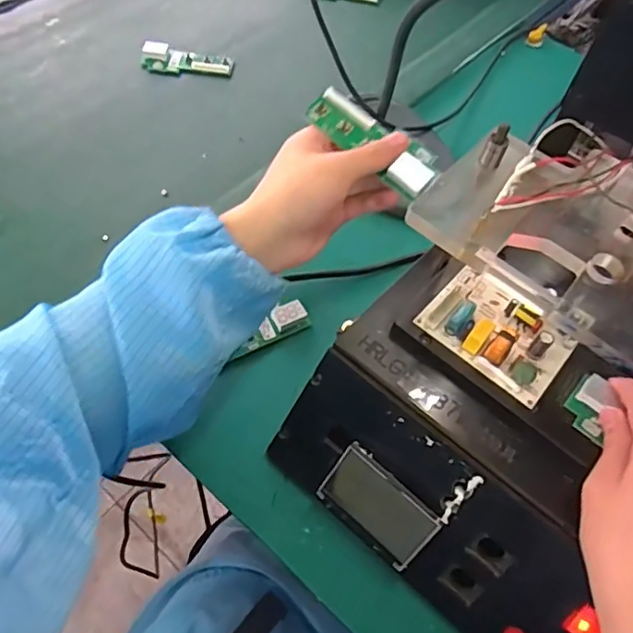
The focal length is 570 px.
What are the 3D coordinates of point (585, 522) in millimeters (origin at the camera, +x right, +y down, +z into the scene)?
(140, 107, 297)

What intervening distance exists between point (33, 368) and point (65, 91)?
0.435 m

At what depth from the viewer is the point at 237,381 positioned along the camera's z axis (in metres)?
0.430

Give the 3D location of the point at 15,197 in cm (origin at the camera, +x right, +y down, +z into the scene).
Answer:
(-27.1, -10.7, 51.5)

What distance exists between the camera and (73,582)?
0.960 feet

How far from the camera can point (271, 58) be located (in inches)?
26.25

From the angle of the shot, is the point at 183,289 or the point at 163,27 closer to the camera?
the point at 183,289

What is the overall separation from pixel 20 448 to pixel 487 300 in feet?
0.958

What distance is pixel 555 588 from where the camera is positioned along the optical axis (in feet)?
1.072

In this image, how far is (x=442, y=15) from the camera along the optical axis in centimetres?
72.6

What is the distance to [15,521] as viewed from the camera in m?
0.267

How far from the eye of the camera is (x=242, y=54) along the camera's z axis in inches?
26.29

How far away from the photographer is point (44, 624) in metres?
0.273

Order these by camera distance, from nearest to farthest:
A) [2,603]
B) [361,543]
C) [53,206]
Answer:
[2,603], [361,543], [53,206]

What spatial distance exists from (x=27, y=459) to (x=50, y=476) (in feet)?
0.047

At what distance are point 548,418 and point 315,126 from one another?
0.241 m

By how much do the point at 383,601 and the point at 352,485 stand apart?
8.0 cm

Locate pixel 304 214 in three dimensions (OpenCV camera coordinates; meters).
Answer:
(-0.007, -0.062, 0.351)

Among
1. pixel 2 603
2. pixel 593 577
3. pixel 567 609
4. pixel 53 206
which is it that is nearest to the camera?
pixel 2 603

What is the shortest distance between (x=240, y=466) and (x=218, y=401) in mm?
50

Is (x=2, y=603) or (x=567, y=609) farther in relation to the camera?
(x=567, y=609)

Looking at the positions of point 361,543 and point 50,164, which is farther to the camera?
point 50,164

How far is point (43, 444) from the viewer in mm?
293
